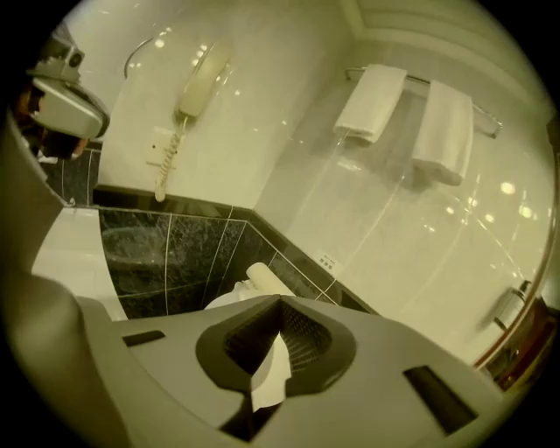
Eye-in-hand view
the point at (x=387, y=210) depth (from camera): 12 inches
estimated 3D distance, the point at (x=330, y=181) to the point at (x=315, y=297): 16 inches
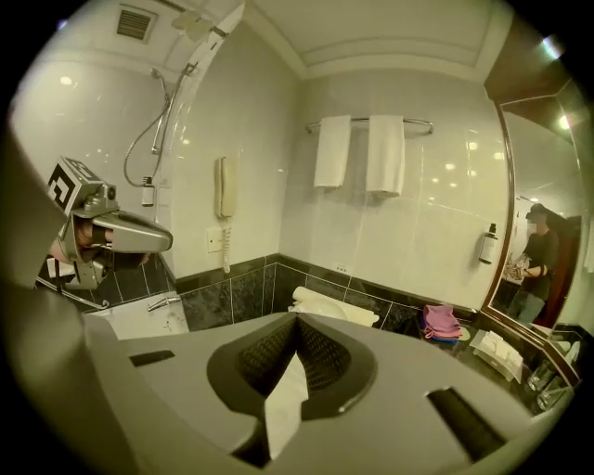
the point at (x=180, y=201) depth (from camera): 14 inches
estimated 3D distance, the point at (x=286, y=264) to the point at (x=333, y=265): 12 inches
